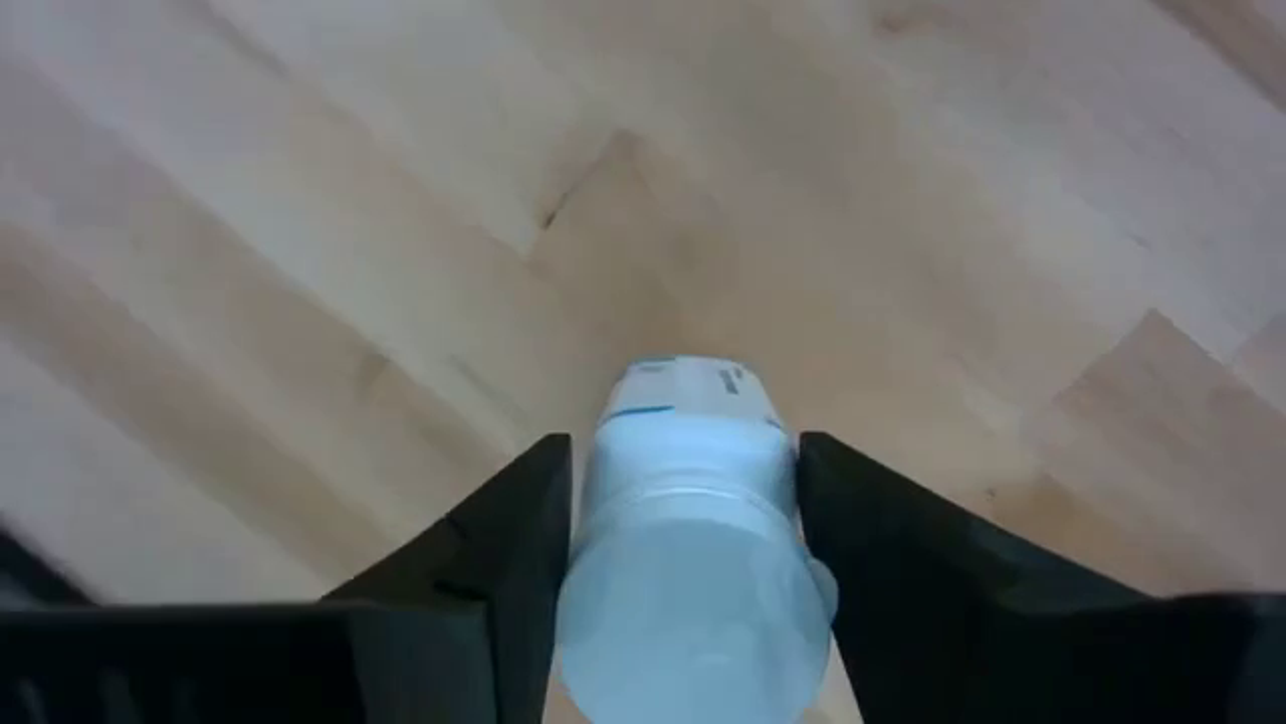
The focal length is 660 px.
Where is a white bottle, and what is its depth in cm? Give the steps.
Location: (698, 590)
Opposite edges: (577, 539), (798, 539)
Size in the image = 798 - 577 = 221 px
Actual size ≈ 3.0 cm
Distance from the camera = focal length · actual size / size in the image = 660 · 3.0 / 221 = 9.0 cm
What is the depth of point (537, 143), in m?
0.168
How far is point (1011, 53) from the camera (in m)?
0.144
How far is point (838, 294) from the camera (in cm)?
16.2
